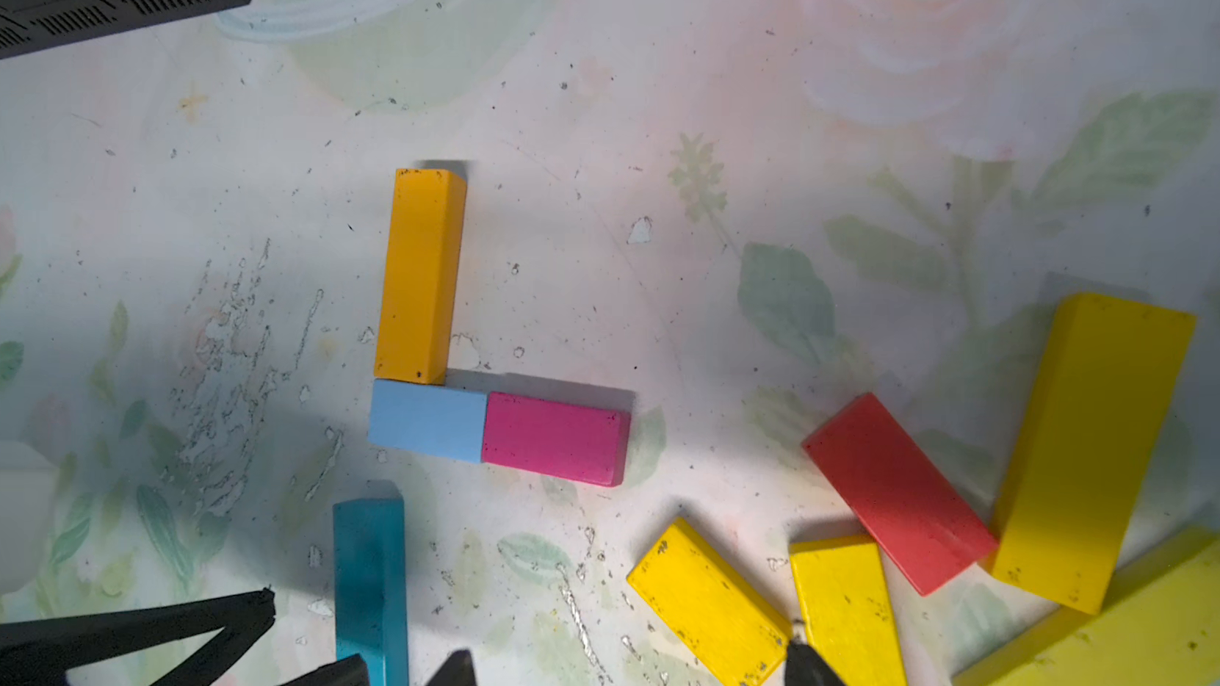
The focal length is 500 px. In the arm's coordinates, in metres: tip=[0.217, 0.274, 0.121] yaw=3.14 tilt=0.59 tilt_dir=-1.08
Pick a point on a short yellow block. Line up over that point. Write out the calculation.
Short yellow block: pixel (712, 609)
Where the gripper would land: (696, 534)
Gap right in the image ≈ 0.006 m
Gap up in the image ≈ -0.025 m
Image right, in the arm's axes = (cos(yaw), sin(yaw)) = (cos(3.14), sin(3.14)) = (-1.000, 0.002)
Image up, in the arm's axes = (-sin(yaw), cos(yaw)) = (-0.002, -1.000)
Move = gap right · image right + gap up · image up = 0.006 · (-1.000, 0.002) + (-0.025) · (-0.002, -1.000) = (-0.006, 0.025) m
Goal = tip + move = (0.217, 0.274) + (-0.006, 0.025) = (0.211, 0.299) m
Distance to move = √((-0.006)² + 0.025²) = 0.026 m
Lined up before moving (within 0.02 m)? 0.026 ≥ 0.02, so no
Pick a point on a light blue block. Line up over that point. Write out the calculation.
Light blue block: pixel (428, 419)
Where the gripper would land: (696, 534)
Gap right in the image ≈ -0.118 m
Gap up in the image ≈ 0.040 m
Image right, in the arm's axes = (cos(yaw), sin(yaw)) = (cos(3.14), sin(3.14)) = (-1.000, 0.002)
Image up, in the arm's axes = (-sin(yaw), cos(yaw)) = (-0.002, -1.000)
Move = gap right · image right + gap up · image up = -0.118 · (-1.000, 0.002) + 0.040 · (-0.002, -1.000) = (0.118, -0.040) m
Goal = tip + move = (0.217, 0.274) + (0.118, -0.040) = (0.335, 0.234) m
Distance to move = √(0.118² + (-0.040)²) = 0.125 m
Lined up before moving (within 0.02 m)? 0.125 ≥ 0.02, so no
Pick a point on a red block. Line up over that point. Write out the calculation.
Red block: pixel (922, 523)
Where the gripper would land: (696, 534)
Gap right in the image ≈ 0.076 m
Gap up in the image ≈ 0.010 m
Image right, in the arm's axes = (cos(yaw), sin(yaw)) = (cos(3.14), sin(3.14)) = (-1.000, 0.002)
Image up, in the arm's axes = (-sin(yaw), cos(yaw)) = (-0.002, -1.000)
Move = gap right · image right + gap up · image up = 0.076 · (-1.000, 0.002) + 0.010 · (-0.002, -1.000) = (-0.076, -0.010) m
Goal = tip + move = (0.217, 0.274) + (-0.076, -0.010) = (0.141, 0.264) m
Distance to move = √((-0.076)² + (-0.010)²) = 0.077 m
Lined up before moving (within 0.02 m)? 0.077 ≥ 0.02, so no
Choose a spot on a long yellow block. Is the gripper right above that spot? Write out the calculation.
Long yellow block: pixel (1196, 612)
Where the gripper would land: (696, 534)
Gap right in the image ≈ 0.148 m
Gap up in the image ≈ -0.010 m
Image right, in the arm's axes = (cos(yaw), sin(yaw)) = (cos(3.14), sin(3.14)) = (-1.000, 0.002)
Image up, in the arm's axes = (-sin(yaw), cos(yaw)) = (-0.002, -1.000)
Move = gap right · image right + gap up · image up = 0.148 · (-1.000, 0.002) + (-0.010) · (-0.002, -1.000) = (-0.148, 0.010) m
Goal = tip + move = (0.217, 0.274) + (-0.148, 0.010) = (0.069, 0.284) m
Distance to move = √((-0.148)² + 0.010²) = 0.148 m
Lined up (within 0.02 m)? 0.148 ≥ 0.02, so no
